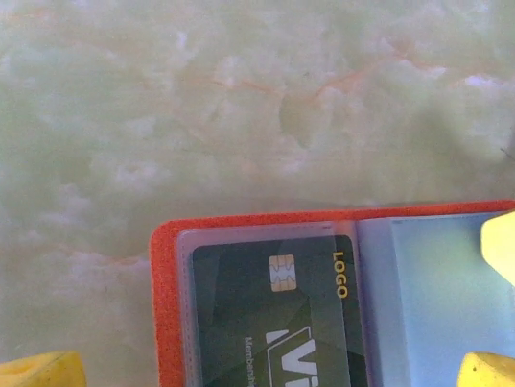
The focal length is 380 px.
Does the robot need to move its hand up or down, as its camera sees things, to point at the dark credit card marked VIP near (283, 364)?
Down
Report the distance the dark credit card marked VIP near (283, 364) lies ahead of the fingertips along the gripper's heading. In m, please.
0.013 m
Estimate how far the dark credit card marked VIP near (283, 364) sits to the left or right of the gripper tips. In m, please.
Right 0.004 m
